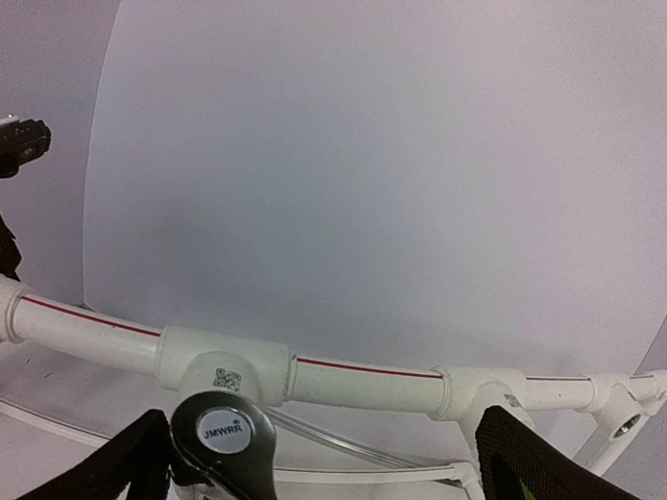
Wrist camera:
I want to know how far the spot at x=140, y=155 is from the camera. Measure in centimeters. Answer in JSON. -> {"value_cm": 60.5}
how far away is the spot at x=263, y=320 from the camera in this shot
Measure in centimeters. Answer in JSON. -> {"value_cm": 60.1}
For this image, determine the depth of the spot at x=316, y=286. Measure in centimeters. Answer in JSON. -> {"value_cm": 55.8}
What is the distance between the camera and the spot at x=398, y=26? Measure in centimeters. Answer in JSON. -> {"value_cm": 43.5}
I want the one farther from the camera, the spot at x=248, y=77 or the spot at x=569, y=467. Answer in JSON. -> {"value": "spot at x=248, y=77"}
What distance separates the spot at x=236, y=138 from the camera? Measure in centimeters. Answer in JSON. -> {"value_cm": 54.2}
